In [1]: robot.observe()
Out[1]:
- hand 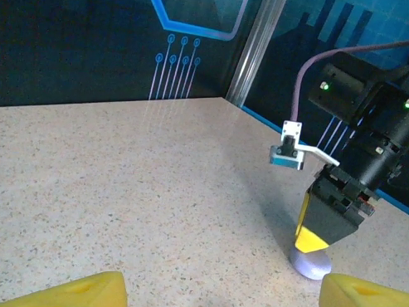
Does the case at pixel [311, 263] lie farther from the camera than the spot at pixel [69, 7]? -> nope
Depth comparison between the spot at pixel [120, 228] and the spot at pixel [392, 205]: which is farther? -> spot at pixel [392, 205]
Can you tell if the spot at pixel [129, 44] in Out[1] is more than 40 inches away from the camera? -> nope
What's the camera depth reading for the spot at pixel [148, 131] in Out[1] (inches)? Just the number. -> 21.5
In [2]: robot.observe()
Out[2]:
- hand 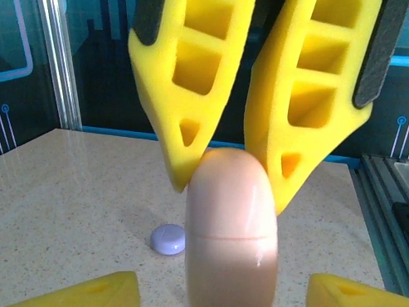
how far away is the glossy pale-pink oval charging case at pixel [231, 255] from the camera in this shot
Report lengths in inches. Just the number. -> 2.8
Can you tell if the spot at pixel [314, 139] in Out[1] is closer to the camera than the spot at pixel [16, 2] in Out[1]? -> nope
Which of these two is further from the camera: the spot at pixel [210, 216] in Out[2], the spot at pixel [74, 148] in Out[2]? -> spot at pixel [74, 148] in Out[2]
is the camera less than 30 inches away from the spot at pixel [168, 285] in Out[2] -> yep
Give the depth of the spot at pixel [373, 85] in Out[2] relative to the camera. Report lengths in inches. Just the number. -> 3.0
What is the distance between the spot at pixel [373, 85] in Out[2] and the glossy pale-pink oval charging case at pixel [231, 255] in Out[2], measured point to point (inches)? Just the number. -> 2.1
